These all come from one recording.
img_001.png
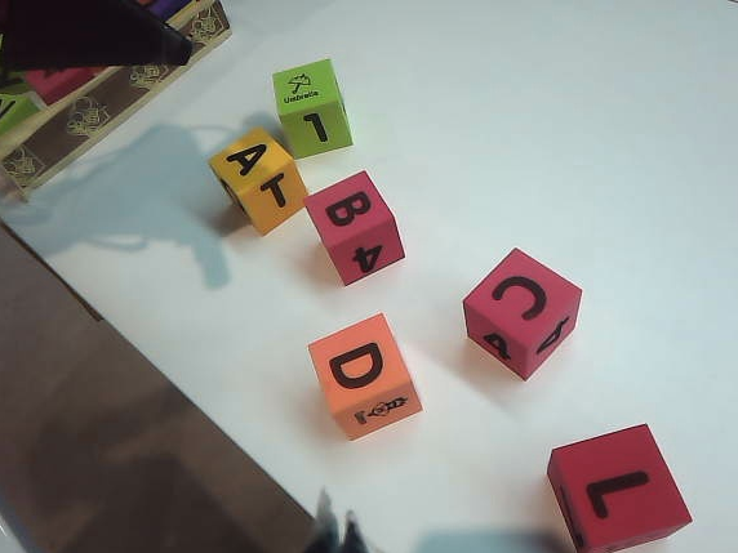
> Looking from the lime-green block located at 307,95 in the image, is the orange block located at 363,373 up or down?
down
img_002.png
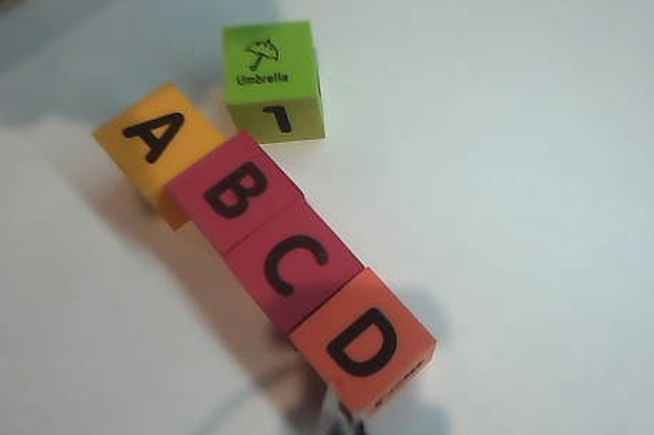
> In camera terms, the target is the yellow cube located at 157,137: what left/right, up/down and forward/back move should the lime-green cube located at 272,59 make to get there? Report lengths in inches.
left: 2.2 inches, then down: 1.8 inches, then back: 0.9 inches
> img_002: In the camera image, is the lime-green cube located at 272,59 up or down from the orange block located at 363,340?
up
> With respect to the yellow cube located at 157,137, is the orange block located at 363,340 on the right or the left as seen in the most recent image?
right
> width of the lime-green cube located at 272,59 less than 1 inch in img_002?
no
